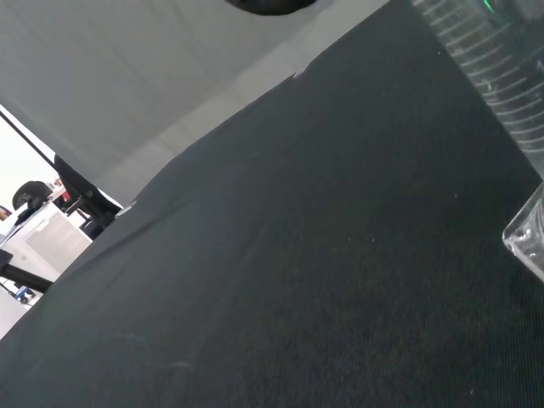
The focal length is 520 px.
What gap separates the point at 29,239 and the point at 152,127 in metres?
0.88

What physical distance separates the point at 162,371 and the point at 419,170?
0.514ft

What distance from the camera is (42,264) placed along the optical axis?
2.33m

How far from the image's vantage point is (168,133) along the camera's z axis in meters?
1.94

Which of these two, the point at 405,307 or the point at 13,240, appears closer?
the point at 405,307

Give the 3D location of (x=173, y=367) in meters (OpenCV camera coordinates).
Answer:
(-0.048, 0.078, 0.251)

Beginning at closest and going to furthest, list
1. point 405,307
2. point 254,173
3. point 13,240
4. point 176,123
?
point 405,307 < point 254,173 < point 176,123 < point 13,240

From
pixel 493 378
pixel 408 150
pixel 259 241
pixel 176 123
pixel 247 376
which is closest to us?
pixel 493 378

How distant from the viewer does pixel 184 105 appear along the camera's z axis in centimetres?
185.1

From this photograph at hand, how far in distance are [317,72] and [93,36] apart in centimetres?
133.8

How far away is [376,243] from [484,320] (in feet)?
0.24

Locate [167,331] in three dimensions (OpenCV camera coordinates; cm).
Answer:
(-6.0, 7.1, 29.1)

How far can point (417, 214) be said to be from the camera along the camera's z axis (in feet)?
0.69

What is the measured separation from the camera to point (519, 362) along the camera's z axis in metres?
0.12

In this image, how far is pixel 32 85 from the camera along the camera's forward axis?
1.90 m

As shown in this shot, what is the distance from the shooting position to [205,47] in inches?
66.75

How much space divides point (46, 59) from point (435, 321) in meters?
1.94

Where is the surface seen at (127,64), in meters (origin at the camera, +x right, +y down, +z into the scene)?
(-0.501, -0.480, 1.780)

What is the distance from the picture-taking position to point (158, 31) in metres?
1.69

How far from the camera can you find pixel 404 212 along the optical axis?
0.22 m

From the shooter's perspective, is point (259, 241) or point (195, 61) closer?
point (259, 241)

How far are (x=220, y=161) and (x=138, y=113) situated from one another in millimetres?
1407

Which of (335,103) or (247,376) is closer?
(247,376)
